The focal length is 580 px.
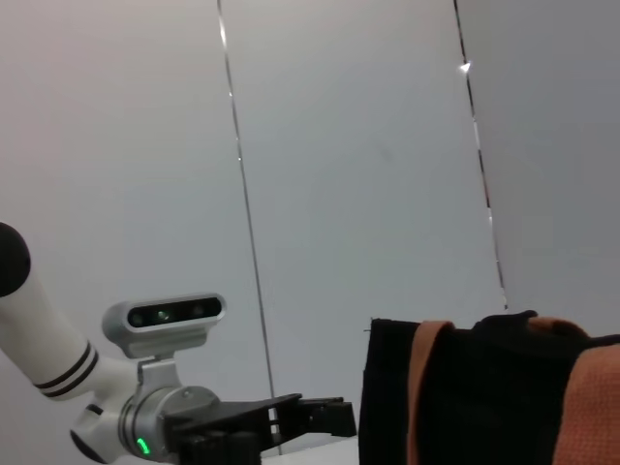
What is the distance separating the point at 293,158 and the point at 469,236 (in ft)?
0.920

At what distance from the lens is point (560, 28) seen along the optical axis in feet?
2.240

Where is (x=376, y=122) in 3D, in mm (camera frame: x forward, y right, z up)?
(835, 85, 158)

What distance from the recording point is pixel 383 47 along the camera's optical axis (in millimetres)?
844

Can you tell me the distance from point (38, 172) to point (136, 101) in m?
0.151

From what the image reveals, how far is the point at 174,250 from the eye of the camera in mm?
769

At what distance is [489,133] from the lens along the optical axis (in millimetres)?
832

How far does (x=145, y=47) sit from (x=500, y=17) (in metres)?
0.466

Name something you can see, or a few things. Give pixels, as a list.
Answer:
- bag [484, 388]

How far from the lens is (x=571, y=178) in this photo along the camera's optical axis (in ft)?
2.312

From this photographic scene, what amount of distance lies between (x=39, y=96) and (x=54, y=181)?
0.109 metres

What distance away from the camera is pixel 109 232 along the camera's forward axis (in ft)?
2.470

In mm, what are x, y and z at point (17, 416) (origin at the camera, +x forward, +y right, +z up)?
(701, -353, -216)

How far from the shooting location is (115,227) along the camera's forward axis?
0.755 metres

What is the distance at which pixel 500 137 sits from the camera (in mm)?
813
